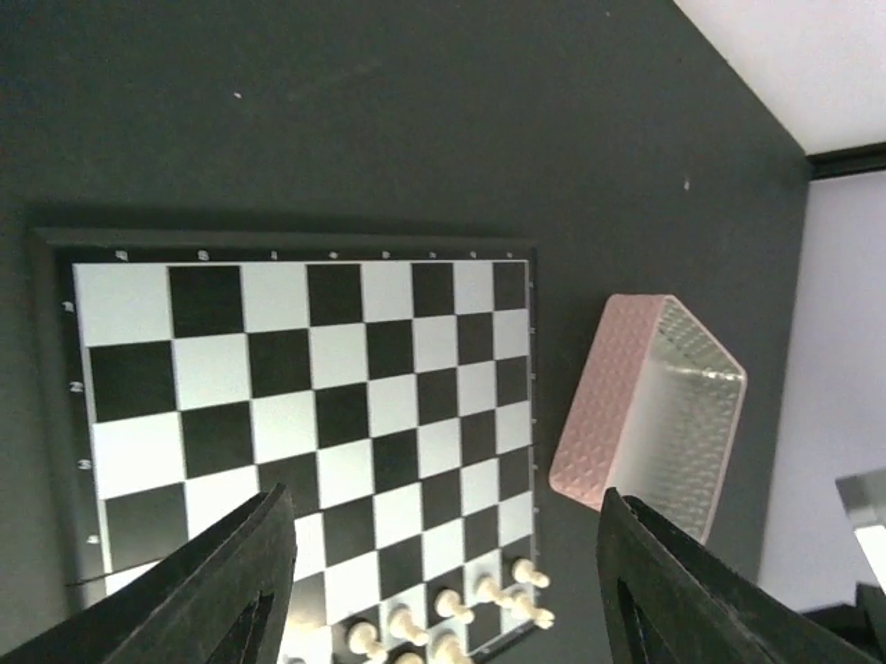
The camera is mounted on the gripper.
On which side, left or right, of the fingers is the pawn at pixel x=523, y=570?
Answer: For the pawn at pixel x=523, y=570, it's right.
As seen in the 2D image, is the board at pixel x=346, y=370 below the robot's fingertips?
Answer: No.
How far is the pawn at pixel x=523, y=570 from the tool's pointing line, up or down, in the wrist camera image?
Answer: 23.4 centimeters down relative to the gripper axis.
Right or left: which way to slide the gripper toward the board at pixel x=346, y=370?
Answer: That's left.
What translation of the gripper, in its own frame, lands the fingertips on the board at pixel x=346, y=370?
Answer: Go 5.5 centimeters left, 6.8 centimeters down and 17.7 centimeters forward.
